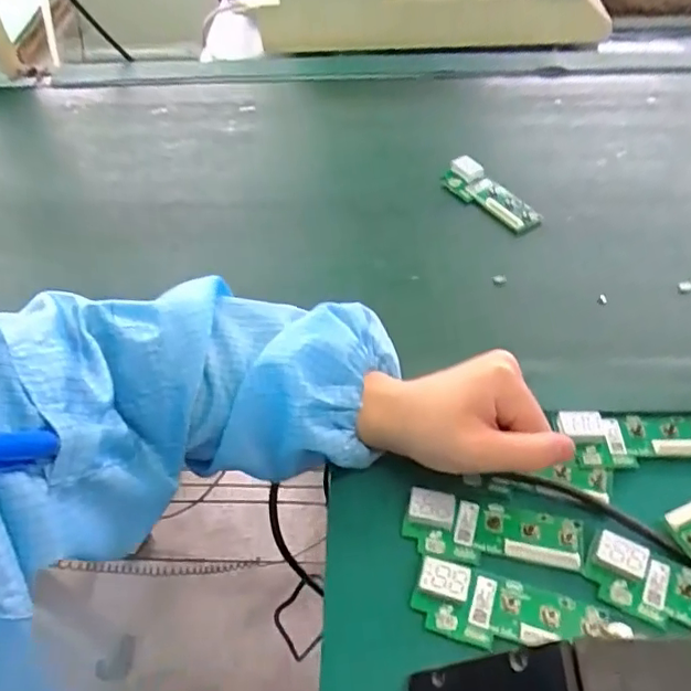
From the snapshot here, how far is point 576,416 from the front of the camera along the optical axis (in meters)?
0.392

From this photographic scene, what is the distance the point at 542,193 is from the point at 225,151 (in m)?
0.308

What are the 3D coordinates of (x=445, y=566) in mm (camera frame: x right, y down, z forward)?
(54, 120, 333)

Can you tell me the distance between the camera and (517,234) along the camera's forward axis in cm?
52.2

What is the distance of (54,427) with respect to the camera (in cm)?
26.8

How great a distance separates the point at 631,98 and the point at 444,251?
12.32 inches

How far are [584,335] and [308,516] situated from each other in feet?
1.406

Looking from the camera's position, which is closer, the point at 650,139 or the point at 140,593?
the point at 650,139

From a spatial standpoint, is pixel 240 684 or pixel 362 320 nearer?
pixel 362 320

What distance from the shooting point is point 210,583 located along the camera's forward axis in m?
1.041

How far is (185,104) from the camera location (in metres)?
0.677

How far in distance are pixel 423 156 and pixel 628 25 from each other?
1.590 ft

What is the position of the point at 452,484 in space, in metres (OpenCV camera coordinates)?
(0.064, 0.083, 0.371)

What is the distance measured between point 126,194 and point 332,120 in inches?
8.48

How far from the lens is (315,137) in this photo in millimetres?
606

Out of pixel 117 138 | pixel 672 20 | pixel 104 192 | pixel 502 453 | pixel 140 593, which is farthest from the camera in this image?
pixel 140 593

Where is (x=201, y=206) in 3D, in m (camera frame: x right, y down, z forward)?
(-0.130, -0.125, 0.556)

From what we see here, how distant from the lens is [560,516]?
1.185ft

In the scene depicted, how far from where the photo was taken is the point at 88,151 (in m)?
0.630

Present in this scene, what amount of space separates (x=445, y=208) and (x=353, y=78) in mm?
246

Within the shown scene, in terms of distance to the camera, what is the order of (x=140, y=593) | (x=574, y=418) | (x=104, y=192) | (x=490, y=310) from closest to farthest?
(x=574, y=418) < (x=490, y=310) < (x=104, y=192) < (x=140, y=593)

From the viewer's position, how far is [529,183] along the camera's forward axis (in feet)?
1.798

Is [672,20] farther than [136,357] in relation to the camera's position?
Yes
